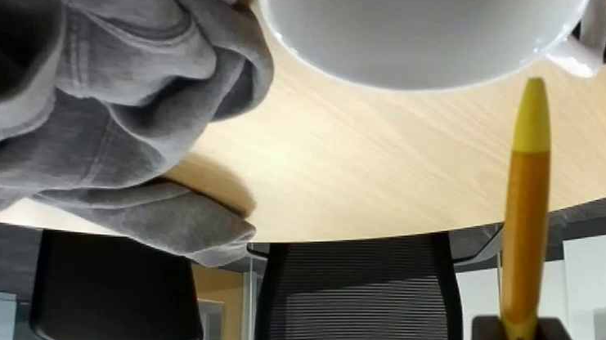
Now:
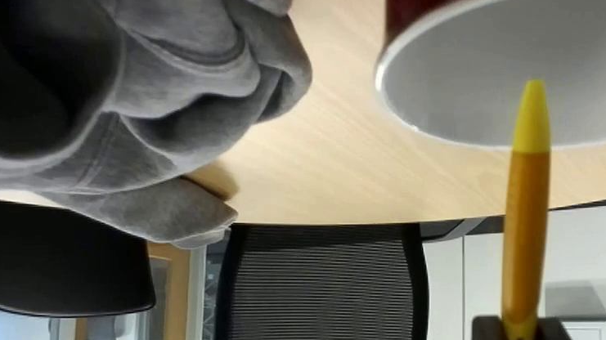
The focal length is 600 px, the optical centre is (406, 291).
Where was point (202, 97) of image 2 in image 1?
[170, 82]
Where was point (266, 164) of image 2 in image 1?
[278, 177]
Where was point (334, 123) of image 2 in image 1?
[324, 125]
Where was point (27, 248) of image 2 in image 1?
[83, 288]
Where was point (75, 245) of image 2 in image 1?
[127, 285]
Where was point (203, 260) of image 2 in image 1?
[255, 303]
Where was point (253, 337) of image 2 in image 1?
out of view
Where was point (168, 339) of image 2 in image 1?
out of view
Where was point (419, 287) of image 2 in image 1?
[452, 308]
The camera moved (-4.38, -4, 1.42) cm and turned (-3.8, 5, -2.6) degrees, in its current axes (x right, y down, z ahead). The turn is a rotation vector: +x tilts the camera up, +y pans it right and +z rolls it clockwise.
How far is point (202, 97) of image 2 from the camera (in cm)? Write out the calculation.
Match in image 1: (170, 82)
Lens distortion: small
Without the rotation = (170, 82) rotated by (3.8, -5, 2.6) degrees = (111, 14)
Shift in x = 111 - 202 = -91 px
Pixels from centre = 111 - 406 = -295 px
Depth = (focal length × move right - pixels from centre × move ahead) / shift = (600 × (-4.38) - (-295) × 1.42) / (-91) = (-2628 - (-418.9)) / (-91) = -2209.1 / (-91) = 24.3 cm
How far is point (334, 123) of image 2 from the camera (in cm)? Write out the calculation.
Match in image 1: (324, 125)
Lens distortion: small
Without the rotation = (324, 125) rotated by (3.8, -5, 2.6) degrees = (276, 73)
Shift in x = 276 - 334 = -58 px
Pixels from centre = 276 - 406 = -130 px
Depth = (focal length × move right - pixels from centre × move ahead) / shift = (600 × (-4.38) - (-130) × 1.42) / (-58) = (-2628 - (-184.6)) / (-58) = -2443.4 / (-58) = 42.1 cm
